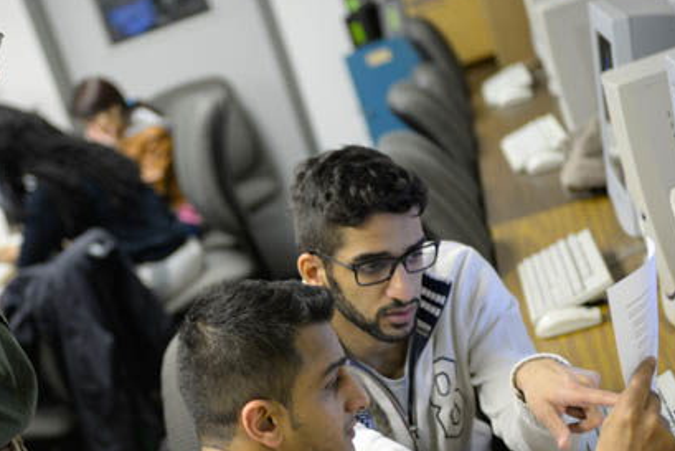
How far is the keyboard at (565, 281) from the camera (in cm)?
196.7
